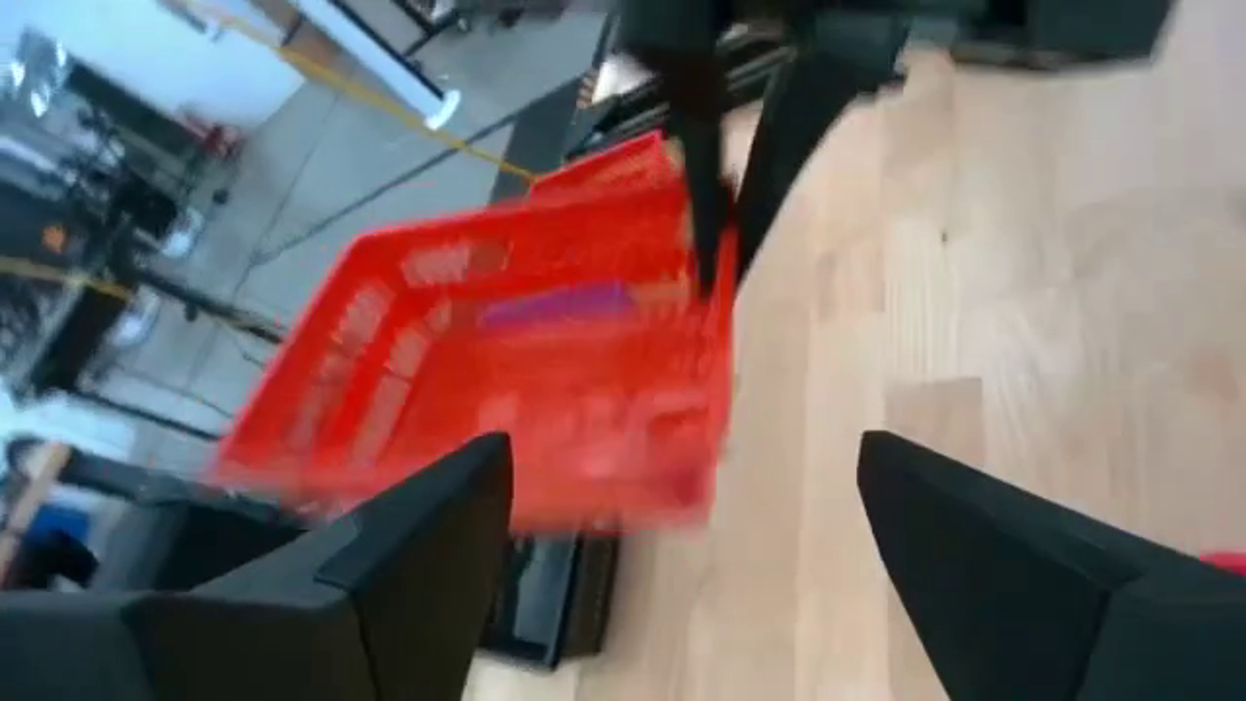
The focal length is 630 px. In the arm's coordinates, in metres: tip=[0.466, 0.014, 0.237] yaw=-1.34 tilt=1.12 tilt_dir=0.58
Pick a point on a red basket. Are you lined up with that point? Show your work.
Red basket: at (513, 320)
Going straight down, the gripper lands at: (986, 686)
Offset right in the image ≈ -0.116 m
Offset up in the image ≈ 0.134 m
Image right, in the arm's axes = (cos(yaw), sin(yaw)) = (cos(-1.34), sin(-1.34)) = (0.229, -0.973)
Image up, in the arm's axes = (-sin(yaw), cos(yaw)) = (0.973, 0.229)
Move = offset right × image right + offset up × image up = -0.116 × (0.229, -0.973) + 0.134 × (0.973, 0.229) = (0.104, 0.144) m
Target = tip + move = (0.466, 0.014) + (0.104, 0.144) = (0.570, 0.158) m
Distance to move = √(0.104² + 0.144²) = 0.178 m
Lined up (within 0.02 m)? 0.178 ≥ 0.02, so no
